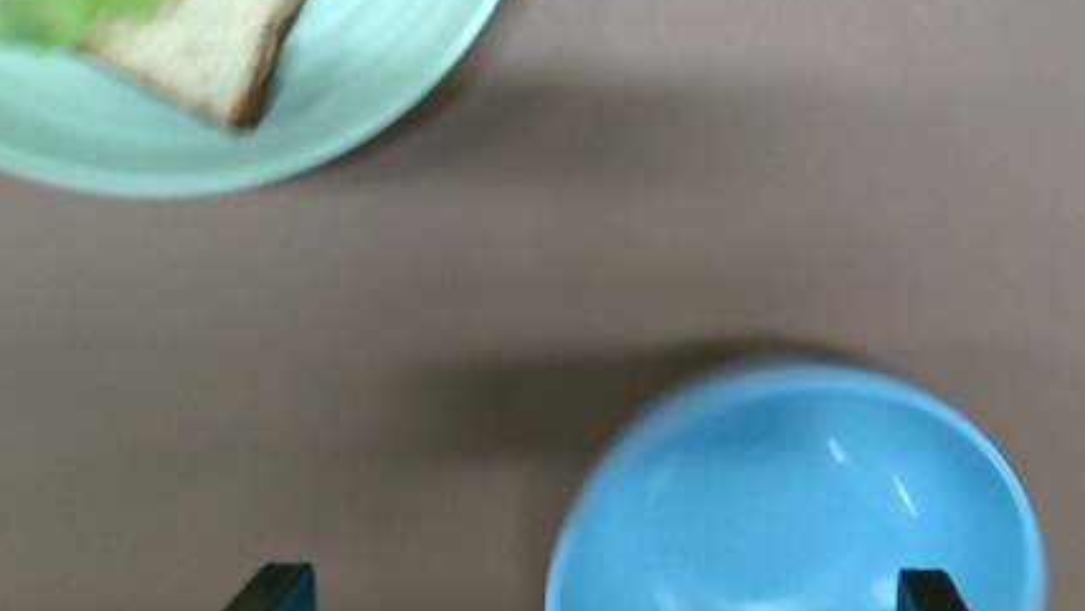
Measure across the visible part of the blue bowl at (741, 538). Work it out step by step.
True span ~ 13.5 cm
Opposite edges: (548, 588), (1043, 588)
Span in the image = 1043 - 548 = 495 px
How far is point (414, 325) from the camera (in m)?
0.289
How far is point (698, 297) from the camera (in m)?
0.296
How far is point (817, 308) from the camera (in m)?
0.300
